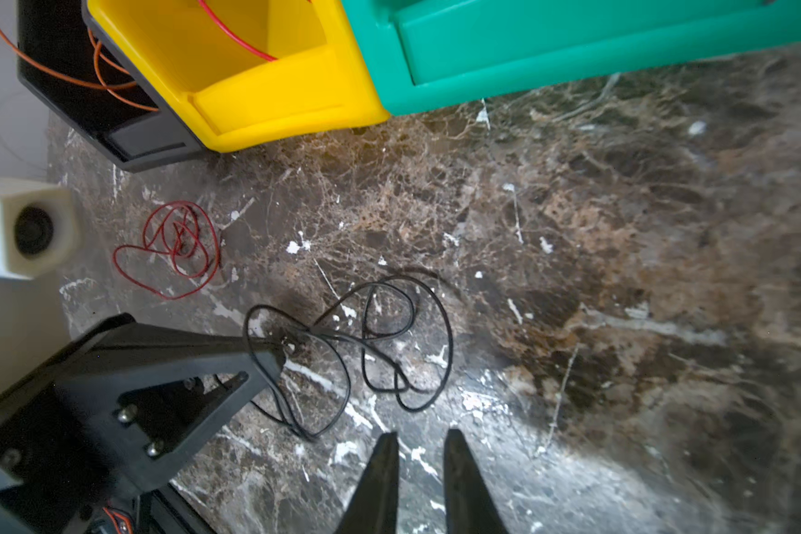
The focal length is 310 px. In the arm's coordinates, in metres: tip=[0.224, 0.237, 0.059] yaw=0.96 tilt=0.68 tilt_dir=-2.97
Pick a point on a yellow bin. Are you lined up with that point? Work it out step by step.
Yellow bin: pixel (246, 101)
Going straight down, the gripper lands at: (472, 392)
Offset right in the image ≈ -0.094 m
Offset up in the image ≈ 0.125 m
Image right, in the arm's axes = (cos(yaw), sin(yaw)) = (cos(0.96), sin(0.96)) = (0.574, 0.819)
Image up, in the arm's axes = (-sin(yaw), cos(yaw)) = (-0.819, 0.574)
Move = offset right × image right + offset up × image up = -0.094 × (0.574, 0.819) + 0.125 × (-0.819, 0.574) = (-0.156, -0.005) m
Target = tip + move = (0.224, 0.237) + (-0.156, -0.005) = (0.068, 0.232) m
Distance to move = √((-0.156)² + (-0.005)²) = 0.156 m
Lined up (within 0.02 m)? 0.156 ≥ 0.02, so no
